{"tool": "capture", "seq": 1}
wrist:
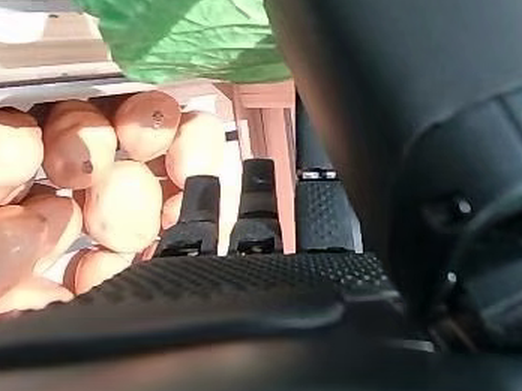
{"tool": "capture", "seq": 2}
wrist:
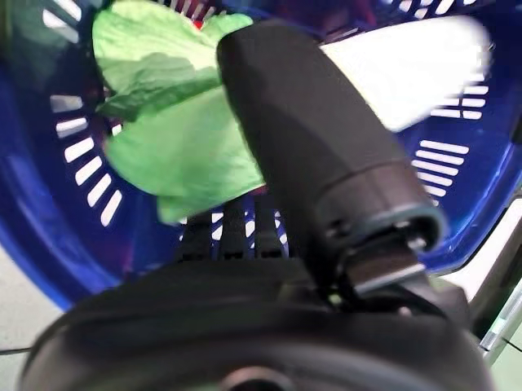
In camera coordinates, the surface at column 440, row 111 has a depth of 32 cm.
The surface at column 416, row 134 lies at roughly 35 cm from the camera.
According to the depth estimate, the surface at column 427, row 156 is 33 cm from the camera.
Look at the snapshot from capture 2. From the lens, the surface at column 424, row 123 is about 34 cm away.
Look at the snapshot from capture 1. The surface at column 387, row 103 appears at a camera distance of 6 cm.
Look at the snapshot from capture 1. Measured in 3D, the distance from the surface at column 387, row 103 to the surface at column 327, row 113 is 1 cm.
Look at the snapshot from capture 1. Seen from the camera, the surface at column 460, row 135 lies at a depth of 5 cm.
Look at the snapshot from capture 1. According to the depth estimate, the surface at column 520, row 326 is 6 cm from the camera.
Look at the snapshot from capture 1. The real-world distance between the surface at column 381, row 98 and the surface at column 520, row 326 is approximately 3 cm.
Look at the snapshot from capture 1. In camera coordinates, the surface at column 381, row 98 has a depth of 6 cm.
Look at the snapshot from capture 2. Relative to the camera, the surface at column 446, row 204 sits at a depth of 30 cm.
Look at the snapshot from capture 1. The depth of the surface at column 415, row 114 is 5 cm.
